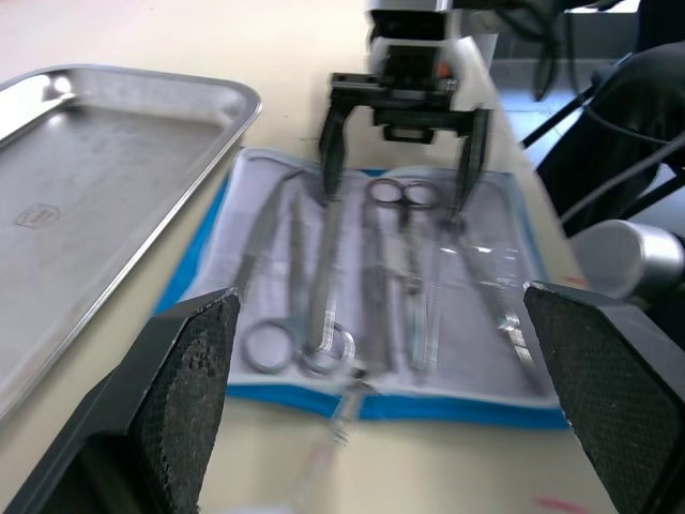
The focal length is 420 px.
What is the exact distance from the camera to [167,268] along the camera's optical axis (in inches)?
8.68

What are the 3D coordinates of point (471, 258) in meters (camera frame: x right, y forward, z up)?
(0.067, 0.219, 0.000)

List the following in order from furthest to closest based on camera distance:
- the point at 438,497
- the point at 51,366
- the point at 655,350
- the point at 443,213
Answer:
the point at 443,213 > the point at 51,366 > the point at 438,497 > the point at 655,350

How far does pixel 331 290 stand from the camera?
0.651 ft

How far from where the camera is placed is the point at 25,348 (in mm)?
190

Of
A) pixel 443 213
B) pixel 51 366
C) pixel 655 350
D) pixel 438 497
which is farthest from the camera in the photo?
pixel 443 213

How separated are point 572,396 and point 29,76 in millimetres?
420

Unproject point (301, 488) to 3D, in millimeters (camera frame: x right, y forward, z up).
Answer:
(-14, 148, -81)

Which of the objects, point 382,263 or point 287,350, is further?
point 382,263

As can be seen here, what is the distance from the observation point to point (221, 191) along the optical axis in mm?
257

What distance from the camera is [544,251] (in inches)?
8.82

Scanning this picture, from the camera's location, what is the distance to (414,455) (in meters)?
0.155

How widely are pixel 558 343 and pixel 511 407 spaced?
84 mm

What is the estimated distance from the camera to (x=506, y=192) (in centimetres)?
25.8

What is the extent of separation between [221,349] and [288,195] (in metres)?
0.172

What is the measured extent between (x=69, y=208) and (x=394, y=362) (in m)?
0.224

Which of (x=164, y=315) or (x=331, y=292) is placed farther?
(x=331, y=292)

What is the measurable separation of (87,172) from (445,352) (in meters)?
0.265

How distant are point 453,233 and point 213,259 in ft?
0.424

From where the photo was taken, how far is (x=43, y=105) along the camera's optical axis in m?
0.338

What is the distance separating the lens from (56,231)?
0.246m

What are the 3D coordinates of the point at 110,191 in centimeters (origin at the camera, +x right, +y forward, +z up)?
(-15.0, 27.1, 4.4)

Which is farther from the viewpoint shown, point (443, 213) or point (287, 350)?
point (443, 213)
